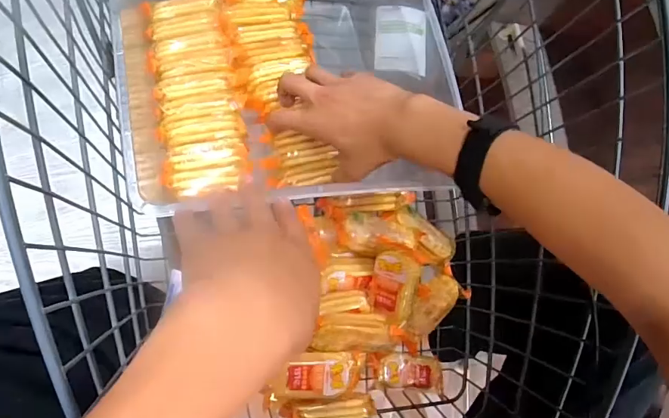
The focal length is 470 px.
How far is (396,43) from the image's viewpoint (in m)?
0.59

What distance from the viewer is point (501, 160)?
0.998 ft

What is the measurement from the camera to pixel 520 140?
30.0 centimetres

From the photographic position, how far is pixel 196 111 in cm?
47.4

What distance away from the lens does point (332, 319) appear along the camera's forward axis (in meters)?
0.43

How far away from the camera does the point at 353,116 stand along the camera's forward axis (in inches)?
16.24

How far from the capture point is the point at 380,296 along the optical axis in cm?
46.7

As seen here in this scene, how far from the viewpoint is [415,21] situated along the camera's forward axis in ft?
1.93
